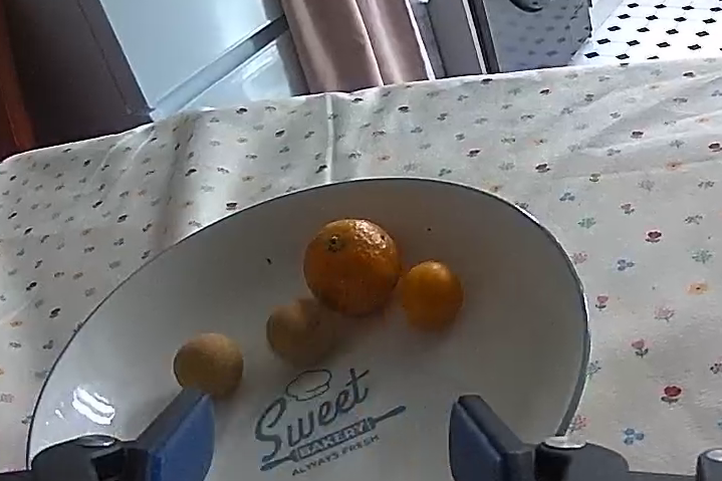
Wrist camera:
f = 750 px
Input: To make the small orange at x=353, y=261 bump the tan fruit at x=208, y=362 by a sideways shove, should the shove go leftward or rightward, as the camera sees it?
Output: Leftward.
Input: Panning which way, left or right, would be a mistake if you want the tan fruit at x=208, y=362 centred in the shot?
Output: Right.
